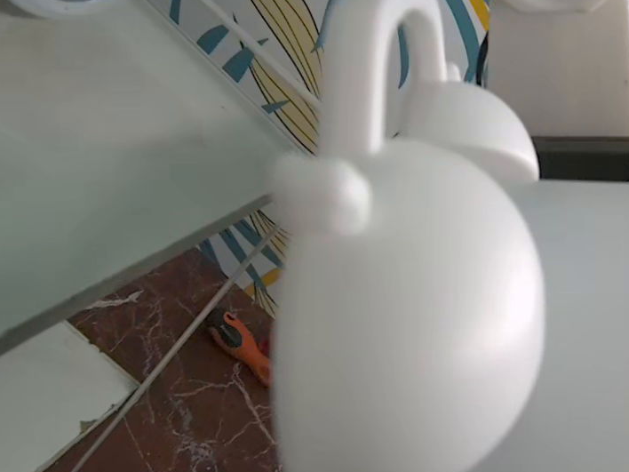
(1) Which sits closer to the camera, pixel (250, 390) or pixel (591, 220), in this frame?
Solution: Pixel (591, 220).
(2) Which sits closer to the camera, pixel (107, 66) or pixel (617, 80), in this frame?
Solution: Pixel (617, 80).
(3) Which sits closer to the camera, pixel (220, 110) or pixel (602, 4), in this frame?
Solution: Pixel (602, 4).
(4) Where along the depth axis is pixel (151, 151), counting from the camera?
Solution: 24.8 cm.
